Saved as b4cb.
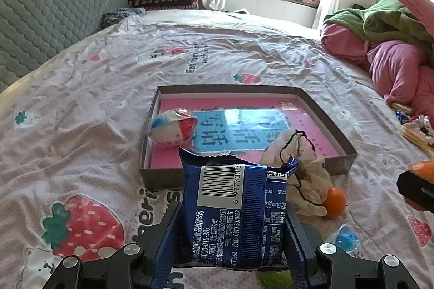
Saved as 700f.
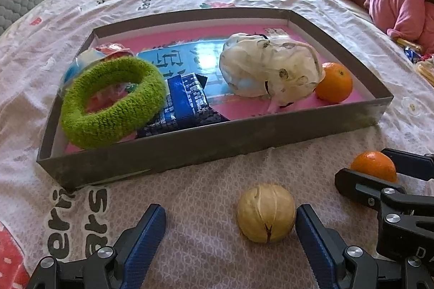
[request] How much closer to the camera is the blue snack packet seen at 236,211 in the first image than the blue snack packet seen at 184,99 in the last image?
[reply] 43 mm
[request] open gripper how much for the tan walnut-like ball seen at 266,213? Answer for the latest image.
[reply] 31 mm
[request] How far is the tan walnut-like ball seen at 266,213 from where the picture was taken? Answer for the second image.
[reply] 107 mm
